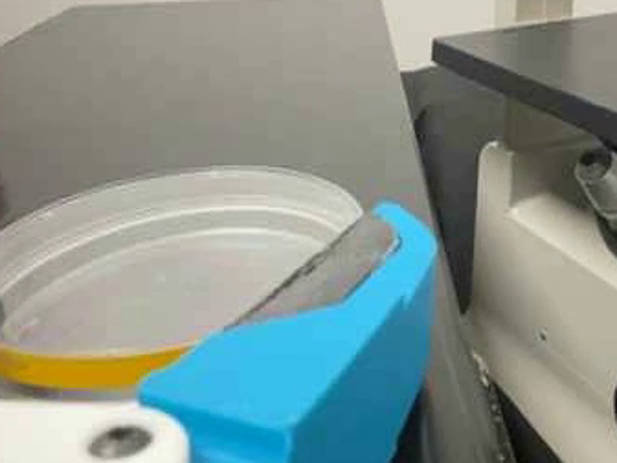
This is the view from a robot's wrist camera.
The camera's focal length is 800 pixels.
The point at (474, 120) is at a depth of 720 mm.
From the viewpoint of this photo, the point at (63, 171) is 316 mm away.
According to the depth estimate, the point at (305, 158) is 307 mm from the camera.
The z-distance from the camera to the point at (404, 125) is 334 mm.
